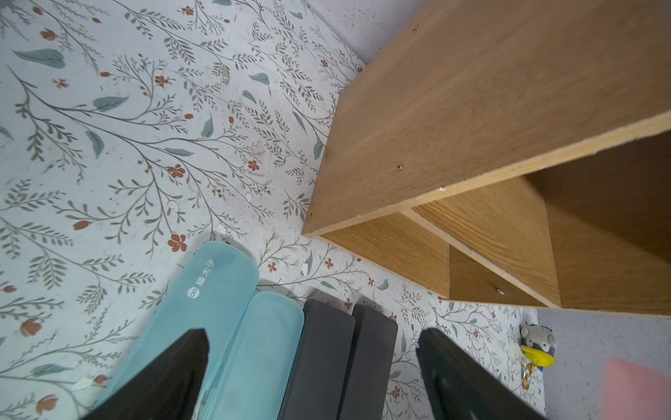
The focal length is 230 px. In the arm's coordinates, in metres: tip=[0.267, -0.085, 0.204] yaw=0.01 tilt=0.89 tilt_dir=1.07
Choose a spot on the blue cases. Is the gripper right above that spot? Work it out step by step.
Blue cases: at (232, 309)
Spot straight below the gripper: (228, 304)
Error right in the image ≈ 0.005 m
Error up in the image ≈ -0.005 m
Image right, in the arm's axes = (cos(yaw), sin(yaw)) = (cos(0.01), sin(0.01)) = (1.000, 0.010)
Image up, in the arm's axes = (-sin(yaw), cos(yaw)) = (-0.010, 1.000)
Move = error right × image right + error up × image up = 0.005 × (1.000, 0.010) + (-0.005) × (-0.010, 1.000) = (0.005, -0.005) m
New position = tip + move = (0.267, -0.085) + (0.005, -0.005) = (0.272, -0.090) m
Distance to move = √(0.005² + (-0.005)²) = 0.007 m
Lined up (within 0.02 m)? 0.007 < 0.02, so yes
